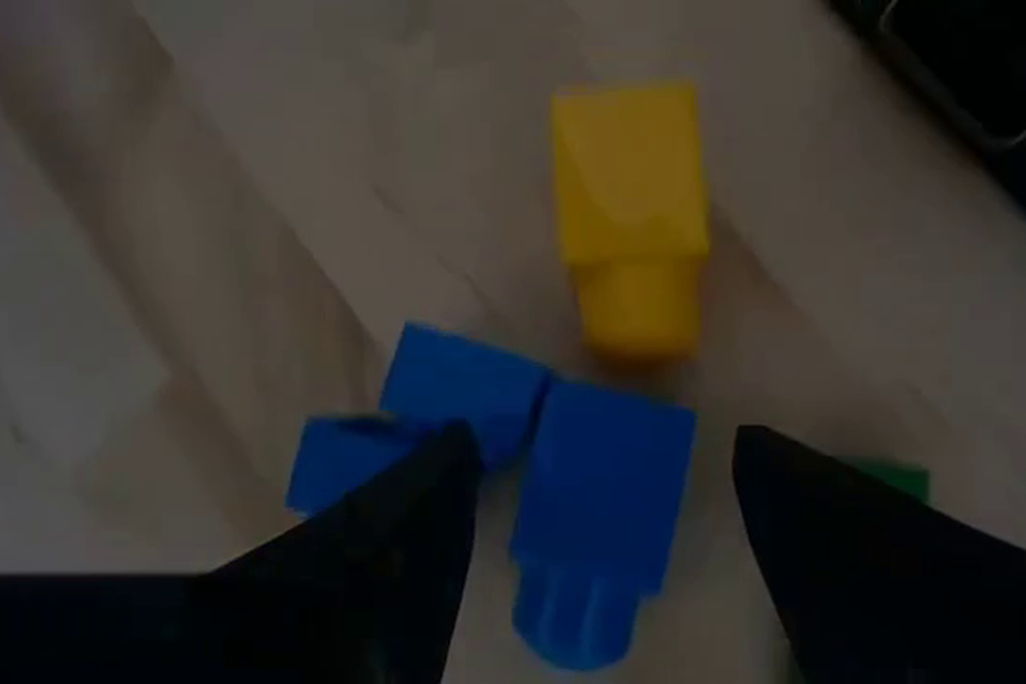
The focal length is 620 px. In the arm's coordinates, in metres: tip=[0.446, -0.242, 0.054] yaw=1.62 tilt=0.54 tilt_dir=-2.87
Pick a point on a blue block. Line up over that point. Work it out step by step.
Blue block: at (603, 498)
Where the gripper would land: (621, 454)
Error right in the image ≈ -0.003 m
Error up in the image ≈ -0.009 m
Image right, in the arm's axes = (cos(yaw), sin(yaw)) = (cos(1.62), sin(1.62)) = (-0.049, 0.999)
Image up, in the arm's axes = (-sin(yaw), cos(yaw)) = (-0.999, -0.049)
Move = error right × image right + error up × image up = -0.003 × (-0.049, 0.999) + (-0.009) × (-0.999, -0.049) = (0.009, -0.003) m
Goal = tip + move = (0.446, -0.242) + (0.009, -0.003) = (0.455, -0.245) m
Distance to move = √(0.009² + (-0.003)²) = 0.009 m
Lined up to begin with (within 0.02 m)? 0.009 < 0.02, so yes
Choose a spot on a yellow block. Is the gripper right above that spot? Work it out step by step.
Yellow block: at (627, 202)
Where the gripper would land: (621, 454)
Error right in the image ≈ 0.003 m
Error up in the image ≈ 0.051 m
Image right, in the arm's axes = (cos(yaw), sin(yaw)) = (cos(1.62), sin(1.62)) = (-0.049, 0.999)
Image up, in the arm's axes = (-sin(yaw), cos(yaw)) = (-0.999, -0.049)
Move = error right × image right + error up × image up = 0.003 × (-0.049, 0.999) + 0.051 × (-0.999, -0.049) = (-0.051, 0.000) m
Goal = tip + move = (0.446, -0.242) + (-0.051, 0.000) = (0.395, -0.242) m
Distance to move = √((-0.051)² + 0.000²) = 0.051 m
Lined up (within 0.02 m)? 0.051 ≥ 0.02, so no
